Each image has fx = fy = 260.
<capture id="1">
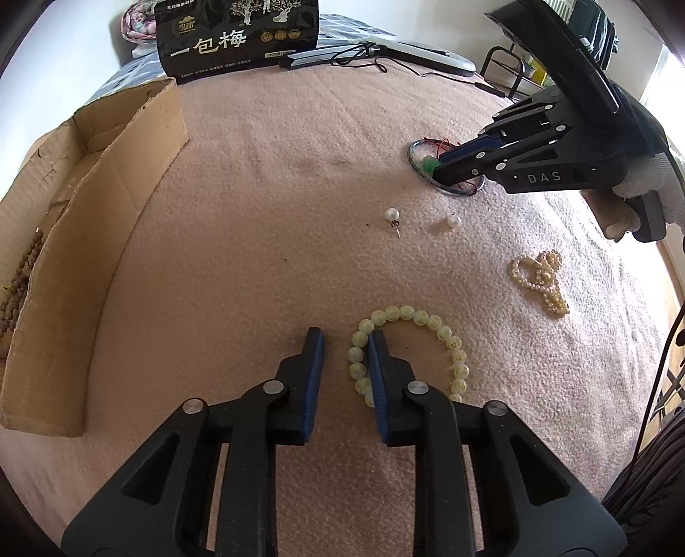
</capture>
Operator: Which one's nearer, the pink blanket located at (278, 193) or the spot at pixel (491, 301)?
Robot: The spot at pixel (491, 301)
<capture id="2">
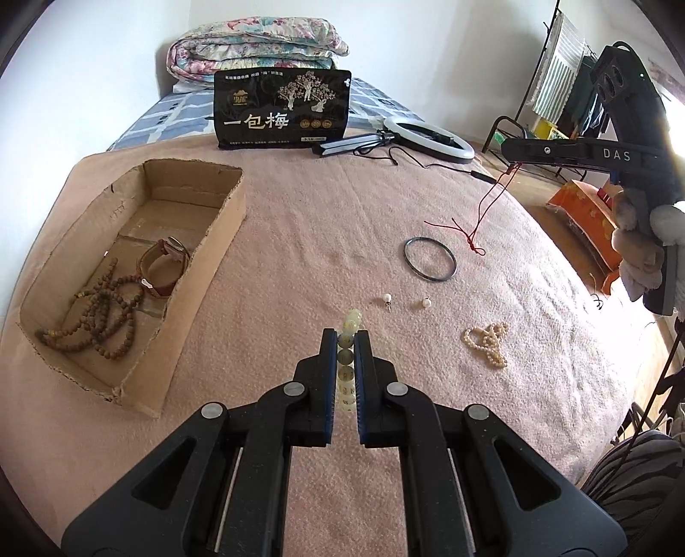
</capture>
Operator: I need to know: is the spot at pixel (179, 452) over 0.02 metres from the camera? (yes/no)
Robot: Yes
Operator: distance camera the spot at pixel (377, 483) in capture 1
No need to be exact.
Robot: Approximately 0.09 metres
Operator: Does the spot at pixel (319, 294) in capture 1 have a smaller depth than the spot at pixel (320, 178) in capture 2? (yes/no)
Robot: Yes
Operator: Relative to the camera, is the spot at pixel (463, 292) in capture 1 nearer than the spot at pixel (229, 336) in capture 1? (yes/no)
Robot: No
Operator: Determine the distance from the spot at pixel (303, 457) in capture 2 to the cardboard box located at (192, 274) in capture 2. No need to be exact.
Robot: Approximately 0.16 metres
